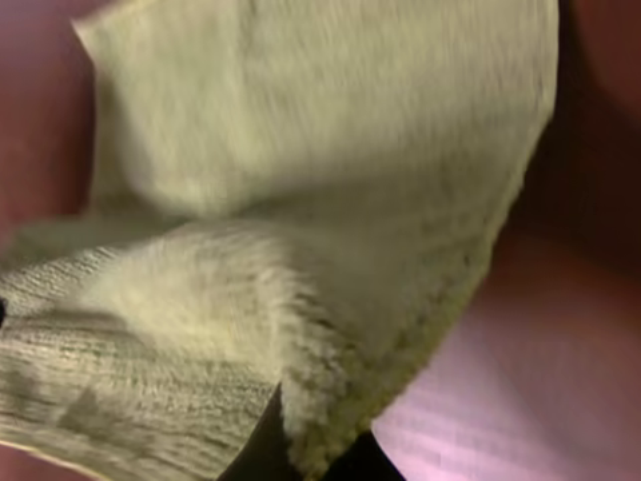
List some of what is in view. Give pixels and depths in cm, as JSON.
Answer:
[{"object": "cloth", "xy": [285, 174], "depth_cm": 21.2}]

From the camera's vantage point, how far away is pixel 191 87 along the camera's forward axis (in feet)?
0.831

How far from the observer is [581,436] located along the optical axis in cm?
14.0

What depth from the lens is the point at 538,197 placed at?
15.0 centimetres

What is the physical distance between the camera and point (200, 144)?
0.810ft

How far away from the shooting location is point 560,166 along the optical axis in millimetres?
147

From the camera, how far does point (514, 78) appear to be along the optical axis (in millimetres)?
157

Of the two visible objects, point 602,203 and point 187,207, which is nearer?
point 602,203

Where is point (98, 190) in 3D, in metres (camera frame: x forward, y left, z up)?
(0.307, 0.161, 0.036)

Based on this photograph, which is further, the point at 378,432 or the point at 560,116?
the point at 378,432

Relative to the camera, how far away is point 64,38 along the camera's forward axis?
14.23 inches

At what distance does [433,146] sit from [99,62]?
27.1 centimetres

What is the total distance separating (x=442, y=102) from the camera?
17.2 cm

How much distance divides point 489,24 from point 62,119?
34.2 cm

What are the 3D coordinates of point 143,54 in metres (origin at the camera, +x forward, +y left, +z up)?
(0.283, 0.118, 0.124)

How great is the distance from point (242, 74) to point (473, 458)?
0.205 meters

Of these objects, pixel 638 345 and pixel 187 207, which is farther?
pixel 187 207

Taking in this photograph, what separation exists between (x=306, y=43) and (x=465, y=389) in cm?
16.8
